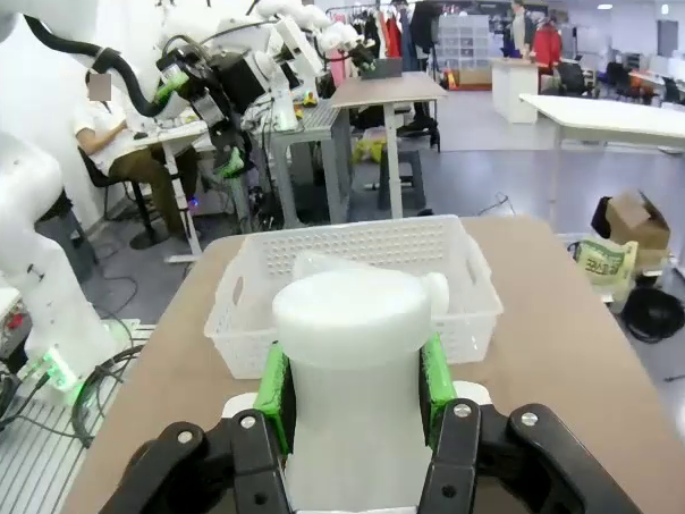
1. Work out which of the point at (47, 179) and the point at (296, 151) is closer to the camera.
point at (47, 179)
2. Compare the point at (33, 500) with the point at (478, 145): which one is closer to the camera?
point at (33, 500)
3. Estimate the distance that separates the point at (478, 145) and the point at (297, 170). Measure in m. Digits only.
2.23
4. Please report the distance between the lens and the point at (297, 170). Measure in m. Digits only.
2.85
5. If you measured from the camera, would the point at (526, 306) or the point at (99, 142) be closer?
point at (526, 306)
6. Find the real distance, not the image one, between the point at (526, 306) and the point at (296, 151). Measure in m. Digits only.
2.53
